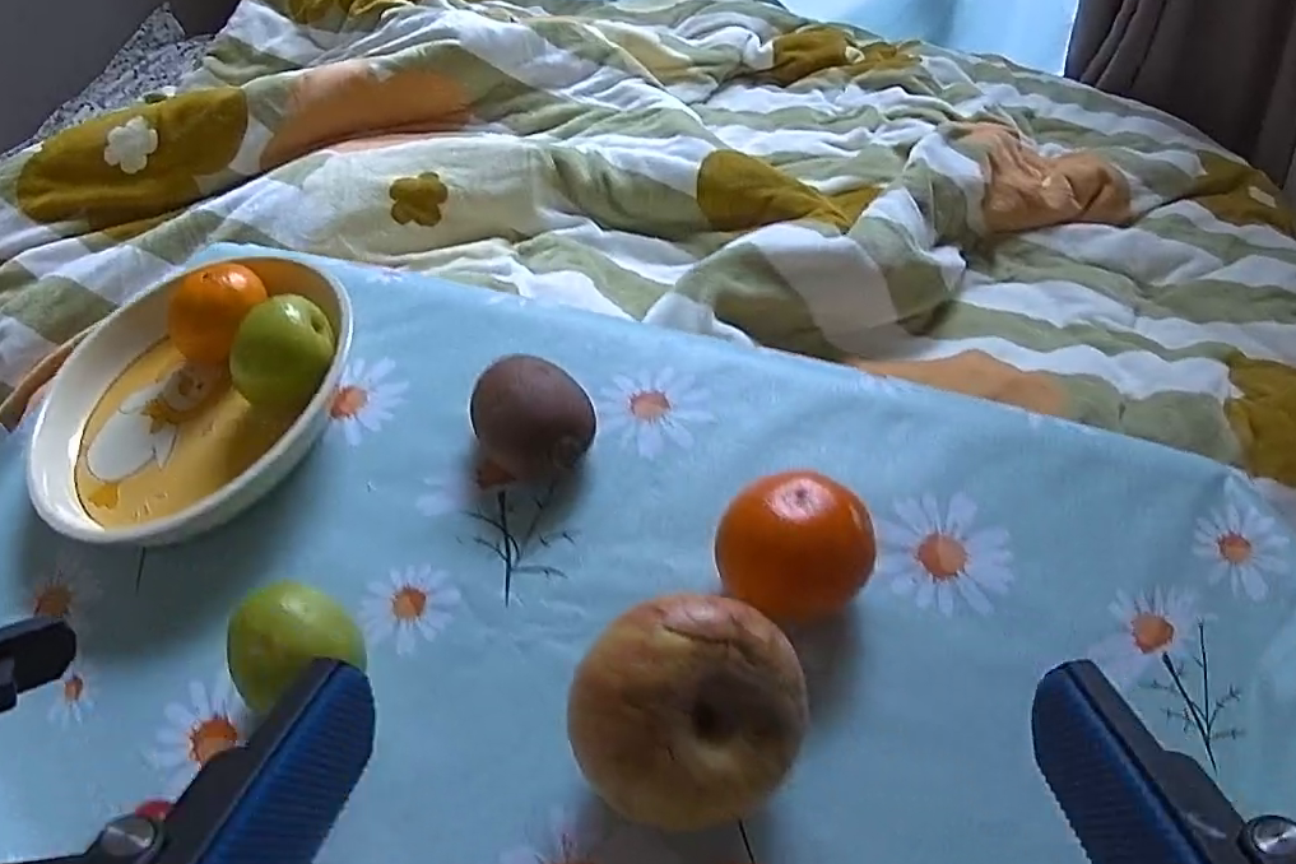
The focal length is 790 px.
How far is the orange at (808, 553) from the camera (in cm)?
27.9
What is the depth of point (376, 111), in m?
0.829
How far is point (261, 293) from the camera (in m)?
0.365
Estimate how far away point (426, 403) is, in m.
0.361
